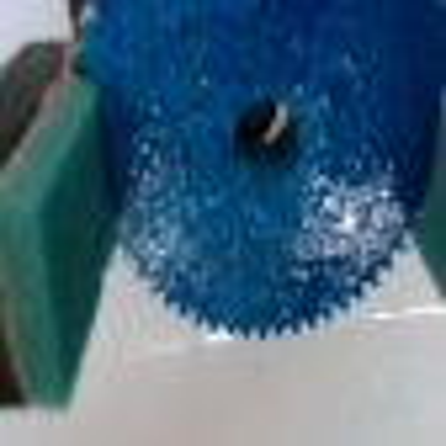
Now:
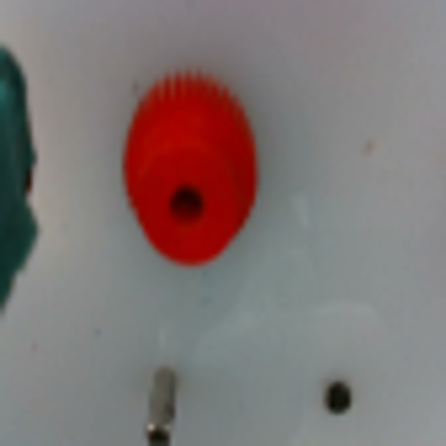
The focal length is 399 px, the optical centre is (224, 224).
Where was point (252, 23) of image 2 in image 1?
out of view
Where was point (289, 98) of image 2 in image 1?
out of view
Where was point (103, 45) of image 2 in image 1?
out of view
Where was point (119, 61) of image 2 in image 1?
out of view
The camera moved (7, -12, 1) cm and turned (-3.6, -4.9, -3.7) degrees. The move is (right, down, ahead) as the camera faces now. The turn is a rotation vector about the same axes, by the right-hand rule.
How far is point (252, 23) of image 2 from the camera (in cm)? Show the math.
Match in image 1: out of view, so can't triangulate
Estimated depth ≈ 23.6 cm
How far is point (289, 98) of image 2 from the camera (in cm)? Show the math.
Match in image 1: out of view, so can't triangulate
Estimated depth ≈ 25.3 cm
